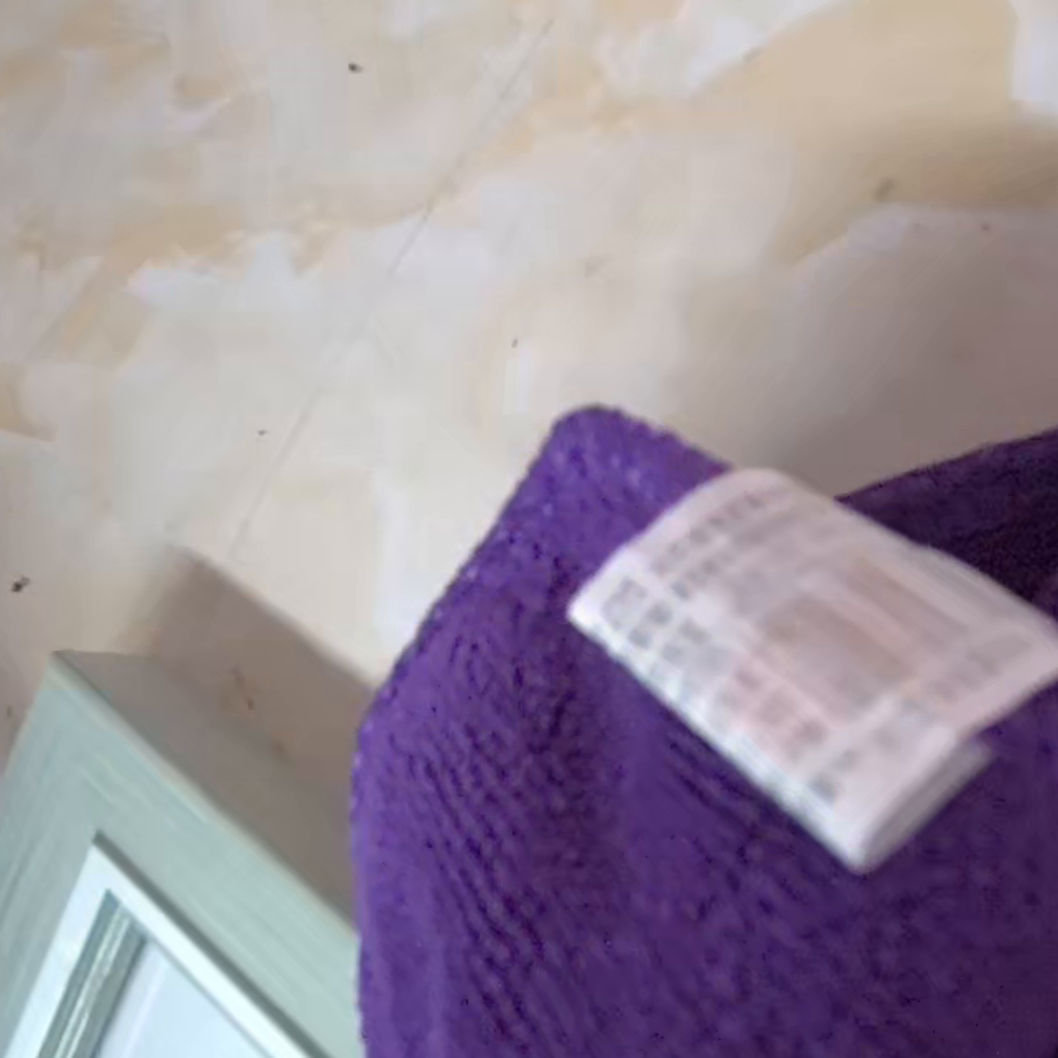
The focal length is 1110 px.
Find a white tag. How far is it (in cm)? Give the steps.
Location: (833, 646)
Edge pixels: (682, 499), (982, 765)
Span in pixels = √((982 − 682)² + (765 − 499)²) = 401 px
True span ≈ 2.6 cm
Distance = focal length × true span ÷ span in pixels = 1110 × 2.6 ÷ 401 = 7.2 cm
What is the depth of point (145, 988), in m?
0.15
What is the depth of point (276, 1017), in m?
0.13
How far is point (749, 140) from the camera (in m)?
0.13
